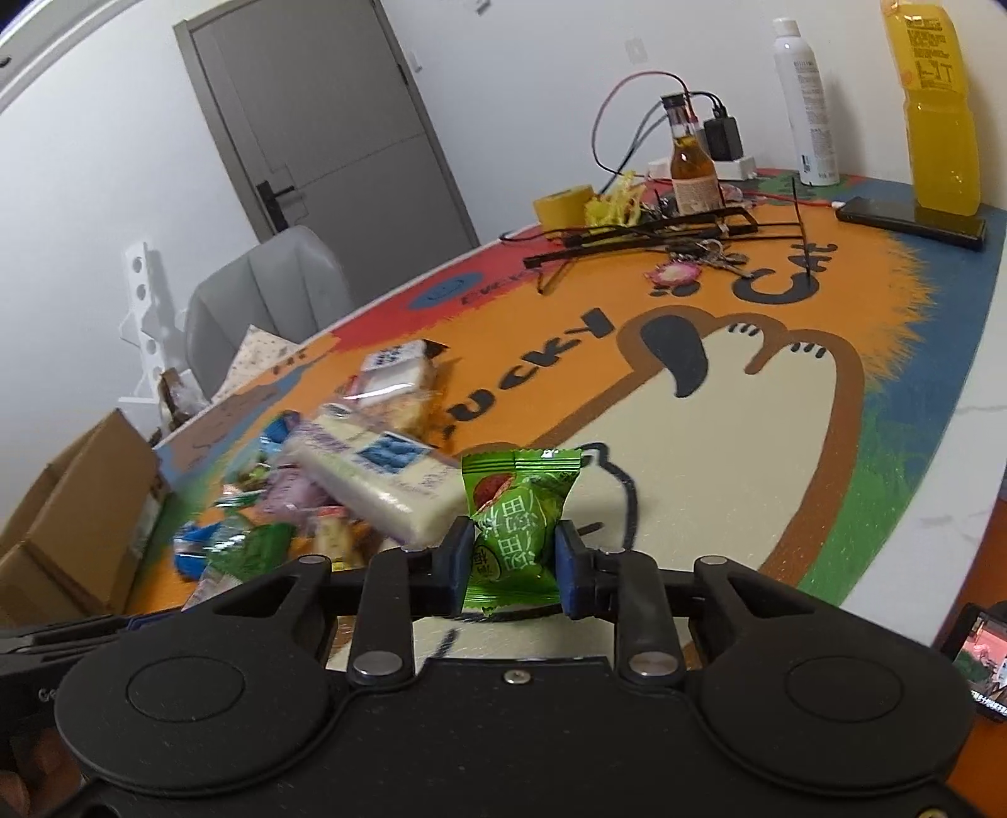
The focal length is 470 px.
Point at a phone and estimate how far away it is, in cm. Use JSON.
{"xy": [893, 211], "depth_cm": 32.7}
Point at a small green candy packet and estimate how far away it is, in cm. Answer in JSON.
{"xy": [515, 493], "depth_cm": 13.8}
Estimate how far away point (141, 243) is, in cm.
137.6
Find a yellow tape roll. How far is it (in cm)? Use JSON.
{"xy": [557, 211], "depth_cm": 54.5}
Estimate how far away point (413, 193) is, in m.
1.90
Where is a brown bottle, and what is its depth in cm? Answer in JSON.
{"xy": [693, 174], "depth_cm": 42.5}
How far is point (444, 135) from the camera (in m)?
1.74
